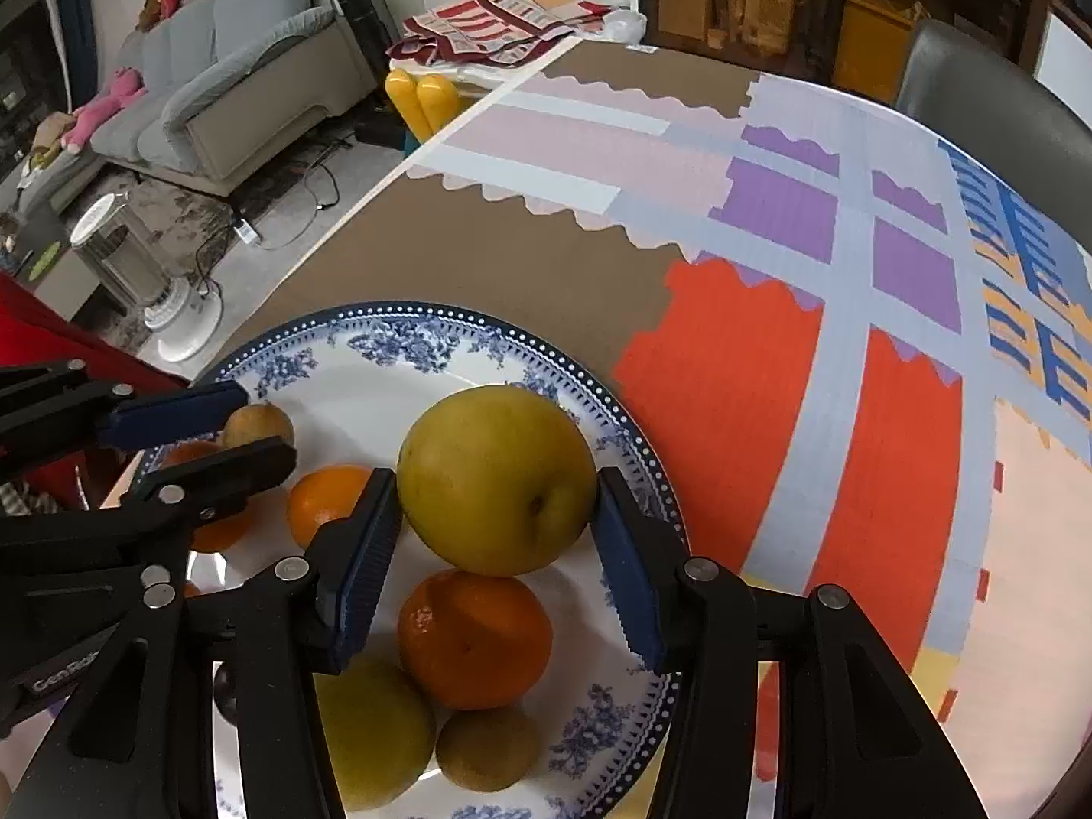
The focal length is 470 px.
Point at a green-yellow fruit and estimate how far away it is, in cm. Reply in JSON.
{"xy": [498, 476], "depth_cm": 10.2}
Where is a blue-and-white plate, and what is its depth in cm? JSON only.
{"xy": [354, 375], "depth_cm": 17.8}
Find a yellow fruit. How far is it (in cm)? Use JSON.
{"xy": [485, 749], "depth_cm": 8.7}
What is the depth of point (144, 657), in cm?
5.0
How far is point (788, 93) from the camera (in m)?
0.281
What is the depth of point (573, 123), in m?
0.273
